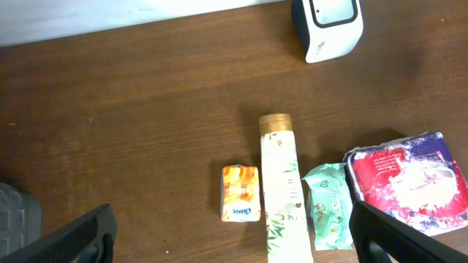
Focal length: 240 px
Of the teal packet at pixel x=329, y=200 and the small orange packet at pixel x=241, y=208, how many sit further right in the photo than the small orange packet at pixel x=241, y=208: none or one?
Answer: one
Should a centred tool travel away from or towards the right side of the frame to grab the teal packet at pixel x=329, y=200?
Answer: towards
